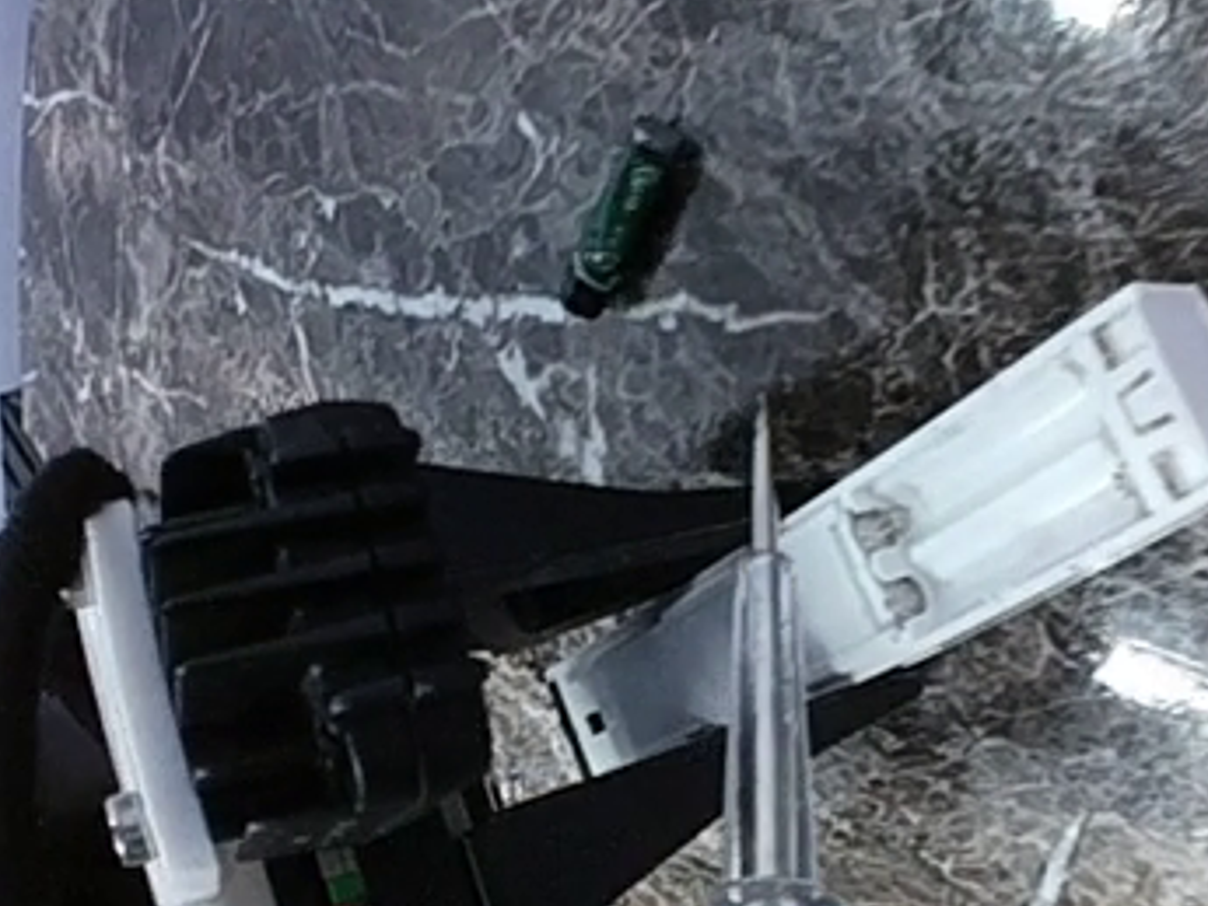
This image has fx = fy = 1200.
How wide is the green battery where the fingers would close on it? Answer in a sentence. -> The span of the green battery from edge to edge is 1.6cm.
